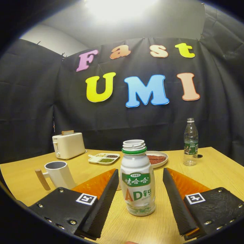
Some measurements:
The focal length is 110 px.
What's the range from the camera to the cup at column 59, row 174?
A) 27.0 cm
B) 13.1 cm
A)
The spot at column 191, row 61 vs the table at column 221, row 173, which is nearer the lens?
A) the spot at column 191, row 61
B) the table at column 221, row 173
B)
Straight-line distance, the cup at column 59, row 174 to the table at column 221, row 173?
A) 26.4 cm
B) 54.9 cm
B)
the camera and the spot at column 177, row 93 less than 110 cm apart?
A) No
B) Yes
B)
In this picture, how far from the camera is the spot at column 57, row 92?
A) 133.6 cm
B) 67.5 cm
A)
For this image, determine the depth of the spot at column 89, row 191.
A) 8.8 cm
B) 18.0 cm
A)
